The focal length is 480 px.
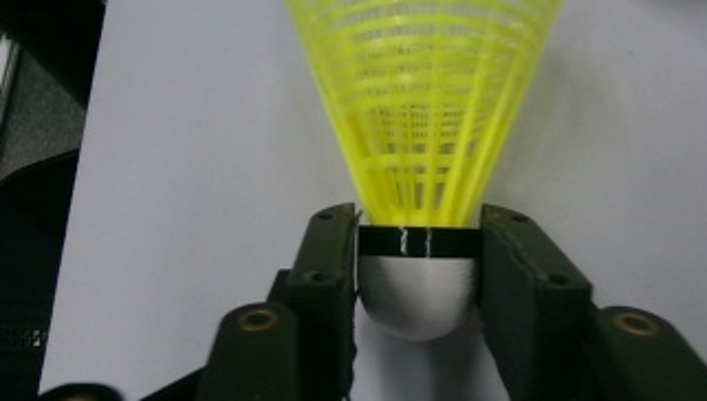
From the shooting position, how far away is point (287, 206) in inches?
5.18

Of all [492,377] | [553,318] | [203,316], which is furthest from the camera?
[203,316]

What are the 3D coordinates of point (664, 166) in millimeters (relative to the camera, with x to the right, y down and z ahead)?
(75, -8, 112)

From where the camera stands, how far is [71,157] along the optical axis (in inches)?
15.15

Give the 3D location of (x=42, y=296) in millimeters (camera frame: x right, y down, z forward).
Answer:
(-127, 39, 198)

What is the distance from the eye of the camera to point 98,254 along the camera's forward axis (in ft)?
0.459

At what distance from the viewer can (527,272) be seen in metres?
0.067

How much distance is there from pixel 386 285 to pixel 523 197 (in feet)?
0.181

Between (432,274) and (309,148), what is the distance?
0.229ft

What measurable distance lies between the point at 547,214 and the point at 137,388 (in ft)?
0.367

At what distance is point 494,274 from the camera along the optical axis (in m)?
0.079

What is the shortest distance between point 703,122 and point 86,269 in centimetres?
16.9

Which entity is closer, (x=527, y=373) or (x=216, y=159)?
(x=527, y=373)

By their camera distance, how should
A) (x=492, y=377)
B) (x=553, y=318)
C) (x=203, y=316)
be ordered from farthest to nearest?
(x=203, y=316) → (x=492, y=377) → (x=553, y=318)

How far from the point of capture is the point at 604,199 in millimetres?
113

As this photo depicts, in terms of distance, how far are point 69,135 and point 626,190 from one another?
3.901ft

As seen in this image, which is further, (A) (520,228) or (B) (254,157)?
(B) (254,157)

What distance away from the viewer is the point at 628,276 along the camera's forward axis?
0.105 m

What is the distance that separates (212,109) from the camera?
0.489 feet

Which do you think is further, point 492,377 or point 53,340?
point 53,340

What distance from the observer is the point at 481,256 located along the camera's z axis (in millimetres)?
83

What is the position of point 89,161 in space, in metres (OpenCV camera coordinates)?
(-0.083, -0.012, 0.153)
